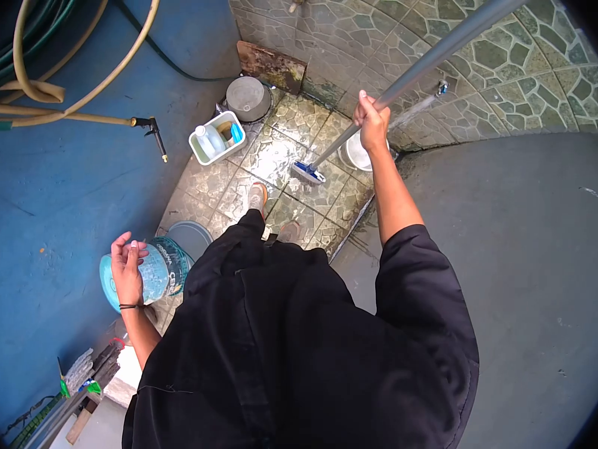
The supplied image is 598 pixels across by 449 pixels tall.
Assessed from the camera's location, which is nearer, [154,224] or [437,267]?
[437,267]

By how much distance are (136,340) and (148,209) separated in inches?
40.83

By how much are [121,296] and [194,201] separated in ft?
3.687

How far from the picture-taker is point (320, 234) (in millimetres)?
1456

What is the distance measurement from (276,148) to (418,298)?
3.948 ft

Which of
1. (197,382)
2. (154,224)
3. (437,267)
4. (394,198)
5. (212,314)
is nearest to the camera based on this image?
(197,382)

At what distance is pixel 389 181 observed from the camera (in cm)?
39.1

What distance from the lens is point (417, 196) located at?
3.064ft

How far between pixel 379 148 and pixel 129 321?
54.7 cm

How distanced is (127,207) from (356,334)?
3.591 feet

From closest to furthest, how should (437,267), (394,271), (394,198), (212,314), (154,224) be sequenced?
(212,314) < (437,267) < (394,271) < (394,198) < (154,224)

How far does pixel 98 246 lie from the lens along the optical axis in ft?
2.391

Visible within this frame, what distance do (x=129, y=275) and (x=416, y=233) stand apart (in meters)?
0.491

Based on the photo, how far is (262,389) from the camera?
0.158 m

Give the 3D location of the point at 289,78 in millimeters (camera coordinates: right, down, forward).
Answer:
(-44, -778, 1058)

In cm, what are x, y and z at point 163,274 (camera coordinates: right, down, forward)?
(-60.9, 22.2, 89.5)

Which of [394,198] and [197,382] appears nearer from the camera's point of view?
[197,382]

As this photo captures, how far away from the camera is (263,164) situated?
1.334 meters

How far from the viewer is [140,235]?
1.138 m

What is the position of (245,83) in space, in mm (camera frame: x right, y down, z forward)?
(-270, -743, 1028)

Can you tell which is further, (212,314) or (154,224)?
(154,224)

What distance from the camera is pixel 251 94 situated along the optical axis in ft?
3.407

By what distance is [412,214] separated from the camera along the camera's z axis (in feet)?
1.216
